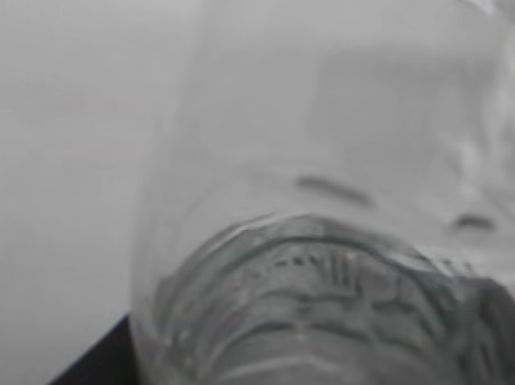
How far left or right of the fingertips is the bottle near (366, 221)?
Best guess: 1.8 cm right.
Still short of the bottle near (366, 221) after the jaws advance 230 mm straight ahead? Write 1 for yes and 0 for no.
0
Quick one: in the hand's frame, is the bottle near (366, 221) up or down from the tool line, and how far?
Move the gripper 4.2 cm down.
